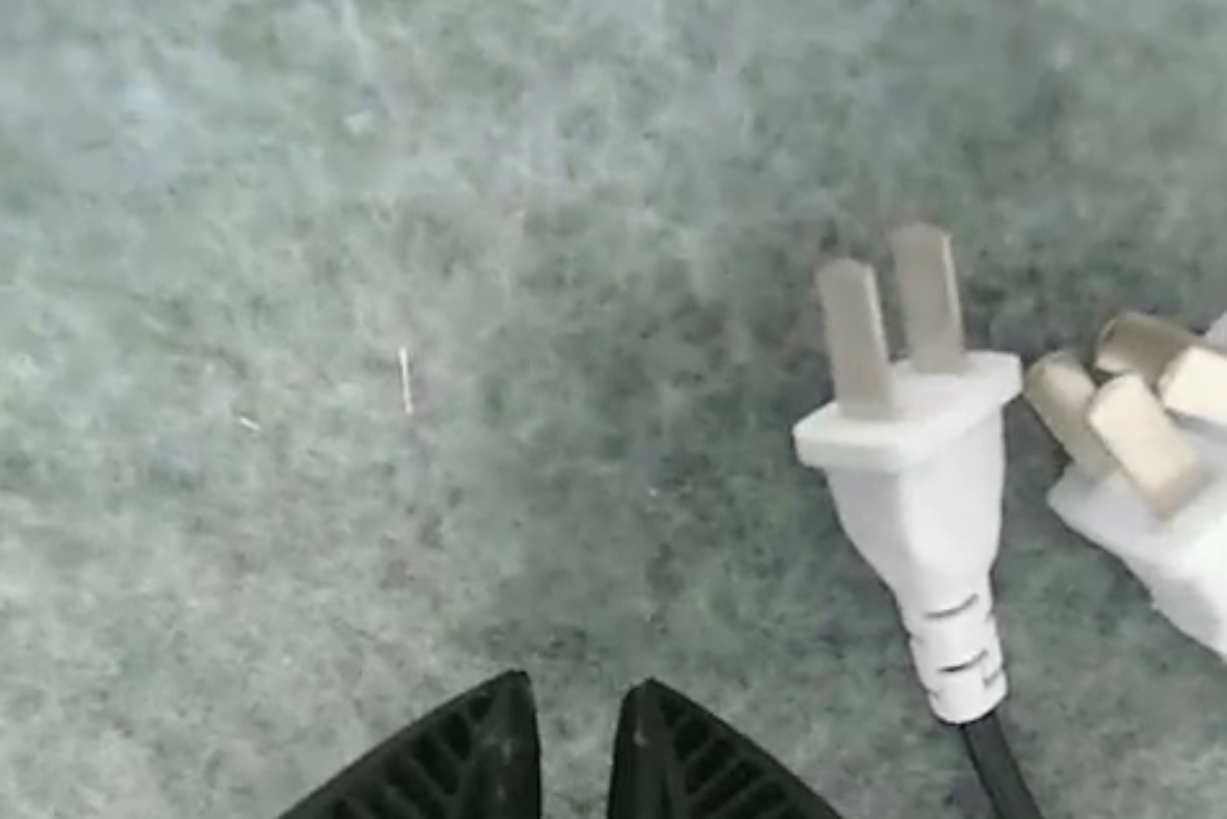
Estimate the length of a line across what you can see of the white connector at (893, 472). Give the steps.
True span ≈ 2.0 cm
Opposite edges: (821, 469), (1004, 477)
Apparent span = √((1004 − 821)² + (477 − 469)²) = 183 px
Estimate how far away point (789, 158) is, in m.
0.126
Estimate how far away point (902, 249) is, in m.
0.123
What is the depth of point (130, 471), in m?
0.128
